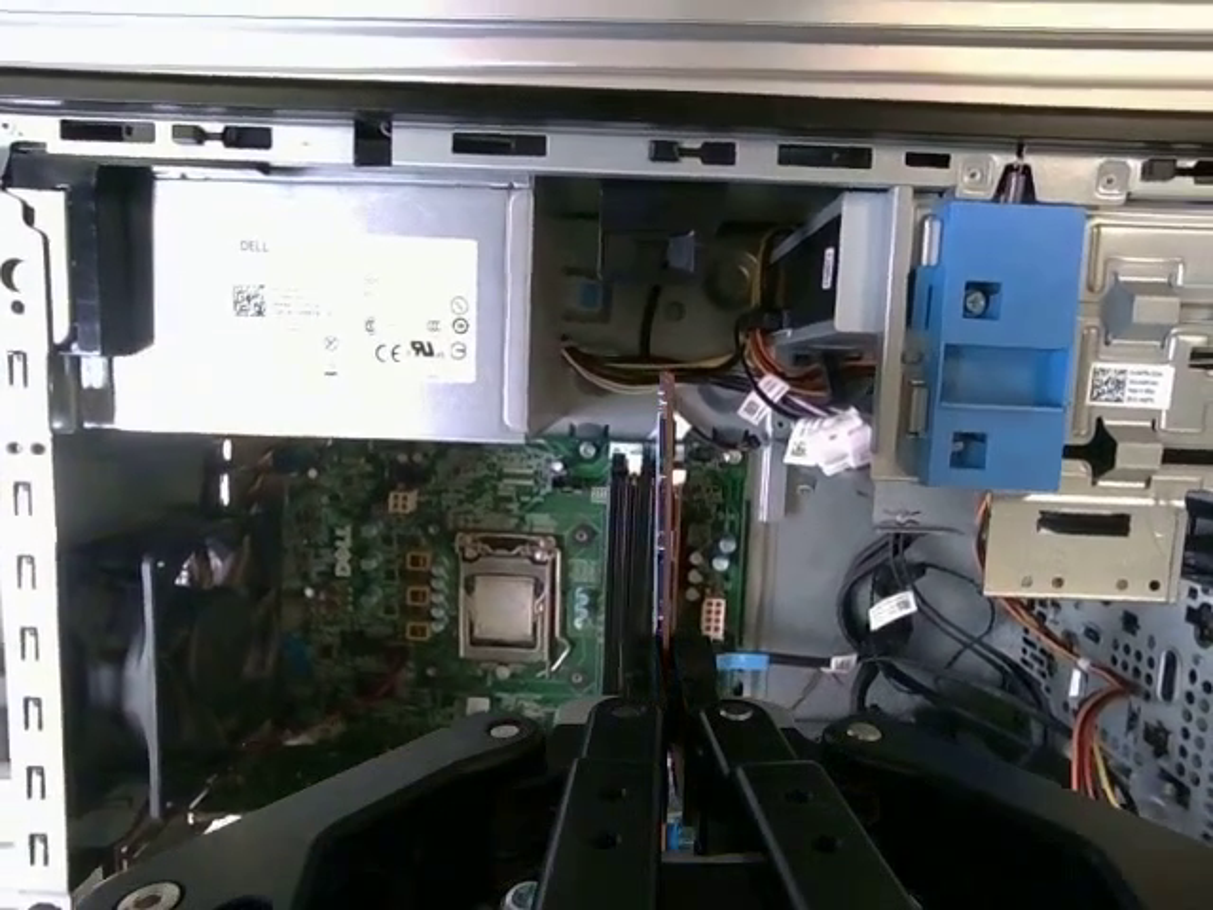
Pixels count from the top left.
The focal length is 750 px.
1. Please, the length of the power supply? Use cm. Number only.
11.4
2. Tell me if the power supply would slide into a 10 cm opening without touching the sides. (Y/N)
Y
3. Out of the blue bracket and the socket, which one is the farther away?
socket
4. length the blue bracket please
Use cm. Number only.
8.1
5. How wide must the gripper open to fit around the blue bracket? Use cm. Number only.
4.7
